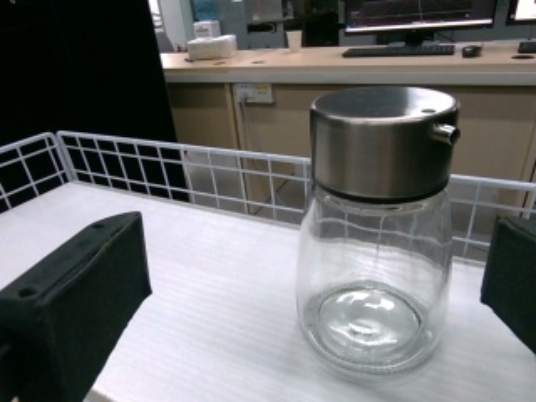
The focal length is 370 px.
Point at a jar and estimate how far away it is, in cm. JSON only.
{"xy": [377, 230], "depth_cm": 12.5}
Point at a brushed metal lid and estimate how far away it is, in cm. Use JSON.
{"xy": [384, 129], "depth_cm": 10.8}
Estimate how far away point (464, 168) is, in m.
1.359
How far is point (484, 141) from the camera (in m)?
1.285
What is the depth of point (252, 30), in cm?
427.5
